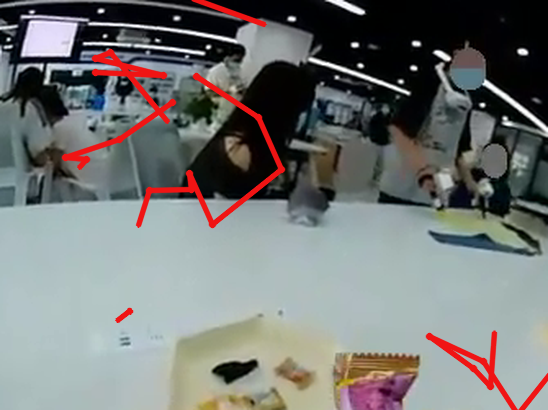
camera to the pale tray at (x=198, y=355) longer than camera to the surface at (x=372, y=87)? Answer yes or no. no
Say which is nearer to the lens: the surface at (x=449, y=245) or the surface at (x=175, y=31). surface at (x=449, y=245)
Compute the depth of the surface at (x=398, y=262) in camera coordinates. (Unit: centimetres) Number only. 75.8
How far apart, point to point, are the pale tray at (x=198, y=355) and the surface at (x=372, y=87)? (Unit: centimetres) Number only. 564.4
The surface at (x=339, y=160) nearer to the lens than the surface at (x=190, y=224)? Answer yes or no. no
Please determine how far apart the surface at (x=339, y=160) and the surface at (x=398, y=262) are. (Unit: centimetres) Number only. 388.6
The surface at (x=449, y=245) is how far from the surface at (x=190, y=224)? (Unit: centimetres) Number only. 74.1
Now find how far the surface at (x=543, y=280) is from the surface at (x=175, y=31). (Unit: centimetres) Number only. 617.1
